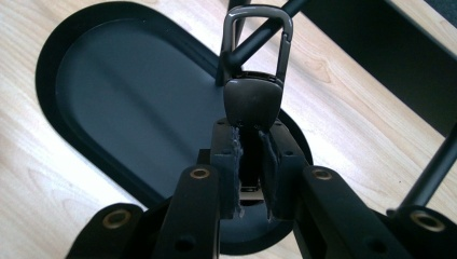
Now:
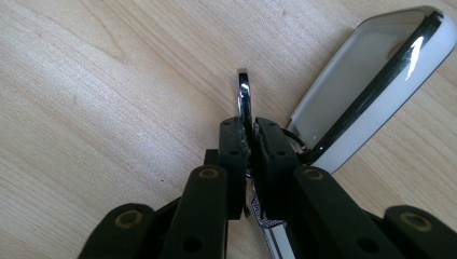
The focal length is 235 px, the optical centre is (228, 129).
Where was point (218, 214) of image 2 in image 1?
on the gripper
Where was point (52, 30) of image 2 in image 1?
out of view
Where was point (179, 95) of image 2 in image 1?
out of view
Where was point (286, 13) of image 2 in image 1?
out of view
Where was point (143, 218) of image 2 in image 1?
on the gripper
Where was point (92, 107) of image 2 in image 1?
out of view
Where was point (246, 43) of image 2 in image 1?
out of view
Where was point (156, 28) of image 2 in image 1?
out of view
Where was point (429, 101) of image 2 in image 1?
out of view
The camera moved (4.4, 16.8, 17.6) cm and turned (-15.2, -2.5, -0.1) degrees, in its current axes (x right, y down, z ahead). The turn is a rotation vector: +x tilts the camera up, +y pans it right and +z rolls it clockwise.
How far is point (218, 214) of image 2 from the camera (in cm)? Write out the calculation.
Match in image 1: it moves with the camera, so can't triangulate
Depth by eye ≈ 5.7 cm
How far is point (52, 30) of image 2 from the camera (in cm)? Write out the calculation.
Match in image 1: out of view, so can't triangulate
Depth by eye ≈ 10.2 cm
